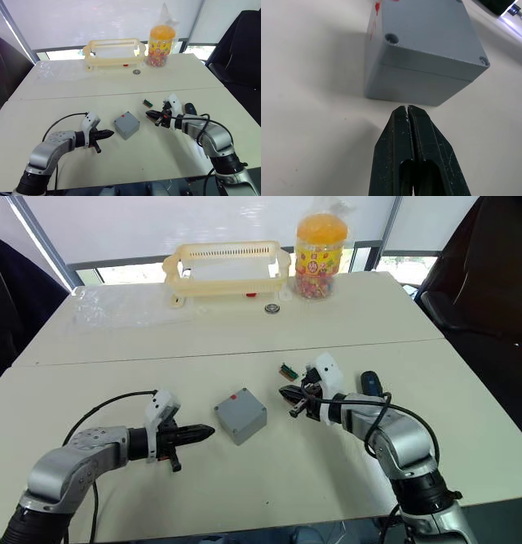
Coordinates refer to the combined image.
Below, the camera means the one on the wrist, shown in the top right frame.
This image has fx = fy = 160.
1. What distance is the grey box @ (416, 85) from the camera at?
Roughly 12.3 cm.
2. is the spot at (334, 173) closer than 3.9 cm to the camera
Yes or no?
no
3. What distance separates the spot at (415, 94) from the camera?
The camera is 13.3 cm from the spot at (415, 94).
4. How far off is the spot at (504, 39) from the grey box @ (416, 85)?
That's roughly 31.0 cm.
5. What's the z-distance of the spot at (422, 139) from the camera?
Maybe 6.3 cm.
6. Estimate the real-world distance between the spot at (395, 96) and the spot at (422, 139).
Looks like 7.3 cm.
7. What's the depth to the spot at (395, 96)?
Depth: 13.3 cm.
